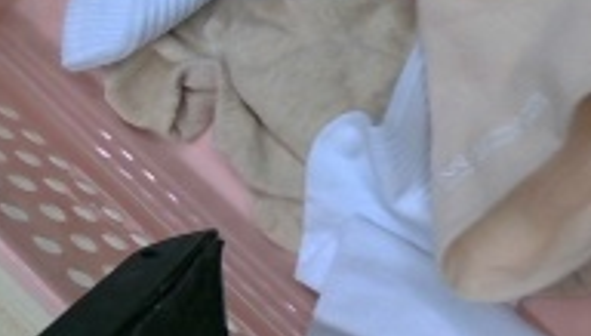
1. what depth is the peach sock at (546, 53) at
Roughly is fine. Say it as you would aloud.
Nineteen centimetres.
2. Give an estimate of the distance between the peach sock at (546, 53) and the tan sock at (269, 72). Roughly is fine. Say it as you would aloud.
Ten centimetres.
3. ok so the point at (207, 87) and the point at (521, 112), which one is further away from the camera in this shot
The point at (207, 87).
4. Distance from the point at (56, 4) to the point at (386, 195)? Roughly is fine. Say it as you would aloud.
Seventeen centimetres.
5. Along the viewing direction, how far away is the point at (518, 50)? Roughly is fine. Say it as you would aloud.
Twenty centimetres.
